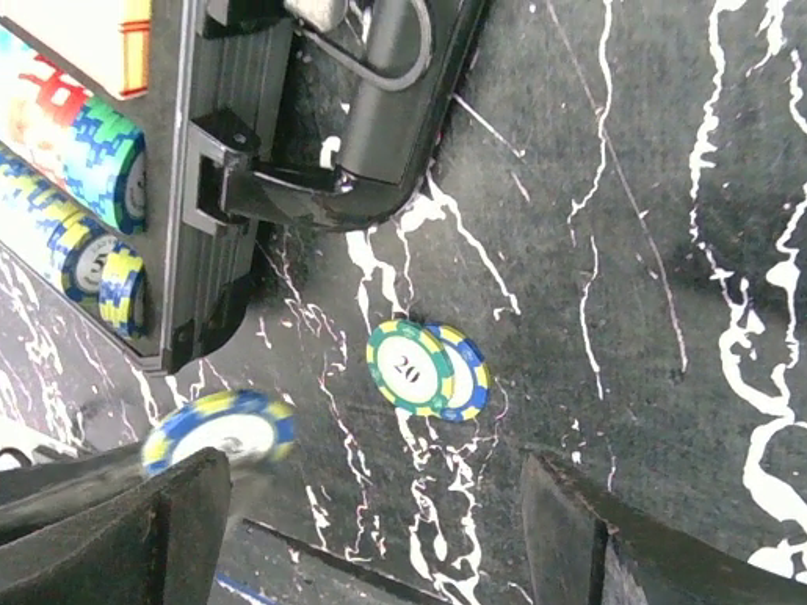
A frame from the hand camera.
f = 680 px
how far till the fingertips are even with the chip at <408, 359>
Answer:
8.9 centimeters.
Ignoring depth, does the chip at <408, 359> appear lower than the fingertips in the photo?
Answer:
No.
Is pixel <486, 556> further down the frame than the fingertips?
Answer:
Yes.
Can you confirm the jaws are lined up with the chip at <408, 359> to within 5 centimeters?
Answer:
No.
